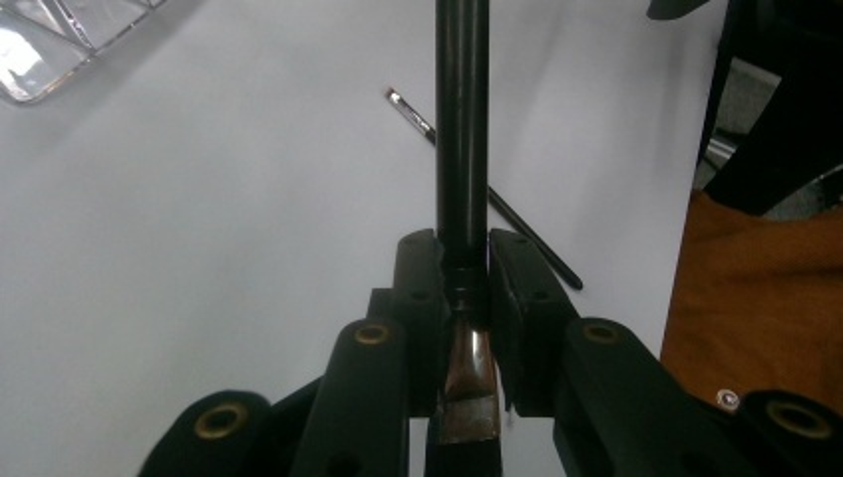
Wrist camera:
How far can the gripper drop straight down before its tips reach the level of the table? 9 cm.
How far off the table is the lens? 19 cm.
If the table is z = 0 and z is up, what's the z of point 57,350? 0 cm.
